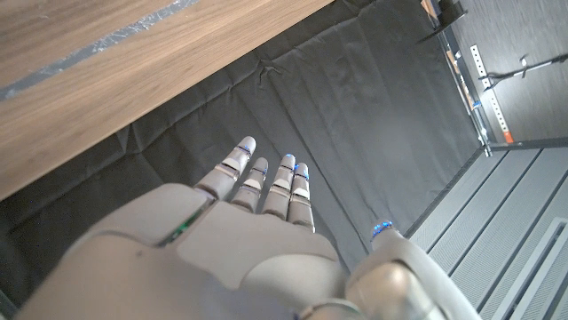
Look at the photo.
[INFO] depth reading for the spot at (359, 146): 0.714 m.
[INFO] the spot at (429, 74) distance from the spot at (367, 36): 0.325 m.
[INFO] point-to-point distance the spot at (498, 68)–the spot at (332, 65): 1.803 m.
